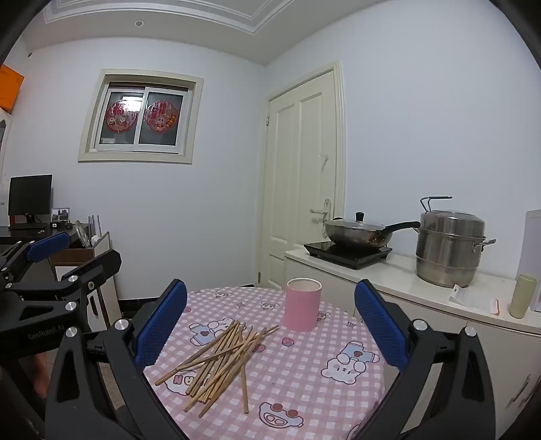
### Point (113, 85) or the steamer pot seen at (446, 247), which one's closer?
The steamer pot seen at (446, 247)

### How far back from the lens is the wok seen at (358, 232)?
About 0.75 m

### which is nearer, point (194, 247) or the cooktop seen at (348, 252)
The cooktop seen at (348, 252)

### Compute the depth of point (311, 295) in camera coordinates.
About 0.42 m

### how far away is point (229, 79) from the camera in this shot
About 1.72 m

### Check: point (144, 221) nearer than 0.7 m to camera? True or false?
False

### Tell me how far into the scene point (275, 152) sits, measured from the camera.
About 1.81 m

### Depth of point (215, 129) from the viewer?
About 1.73 m

